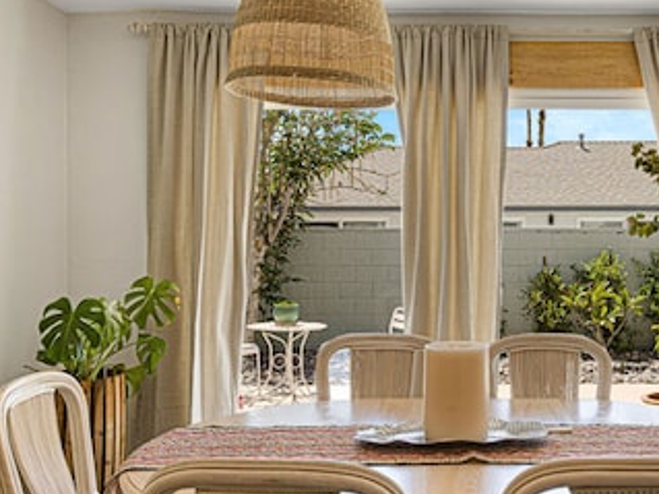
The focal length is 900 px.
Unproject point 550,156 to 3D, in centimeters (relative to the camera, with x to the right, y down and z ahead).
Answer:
(111, -46, 448)

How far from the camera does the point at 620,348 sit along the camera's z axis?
15.0ft

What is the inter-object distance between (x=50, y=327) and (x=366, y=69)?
101 inches

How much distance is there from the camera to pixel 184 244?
4.46 metres

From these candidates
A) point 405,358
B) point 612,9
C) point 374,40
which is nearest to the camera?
point 374,40

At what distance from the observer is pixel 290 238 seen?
468cm

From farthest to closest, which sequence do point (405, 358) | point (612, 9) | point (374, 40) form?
point (612, 9) > point (405, 358) > point (374, 40)

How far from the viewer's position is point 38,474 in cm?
231

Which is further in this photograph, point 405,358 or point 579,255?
point 579,255

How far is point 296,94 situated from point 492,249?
1.87 meters

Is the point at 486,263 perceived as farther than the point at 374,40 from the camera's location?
Yes

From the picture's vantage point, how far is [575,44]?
4.37m

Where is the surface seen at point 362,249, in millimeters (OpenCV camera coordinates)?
(172, 11, 4586)

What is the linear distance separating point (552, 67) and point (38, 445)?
3.03 meters

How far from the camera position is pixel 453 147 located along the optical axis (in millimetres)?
4307

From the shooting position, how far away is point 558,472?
4.25 feet

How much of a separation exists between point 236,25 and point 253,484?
1340 mm

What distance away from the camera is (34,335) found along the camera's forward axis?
434 cm

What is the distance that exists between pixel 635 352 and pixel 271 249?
195 cm

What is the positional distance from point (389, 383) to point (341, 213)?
1607mm

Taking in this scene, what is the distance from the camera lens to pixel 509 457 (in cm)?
208

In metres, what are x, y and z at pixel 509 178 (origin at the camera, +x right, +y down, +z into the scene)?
(0.92, -0.35, 4.55)
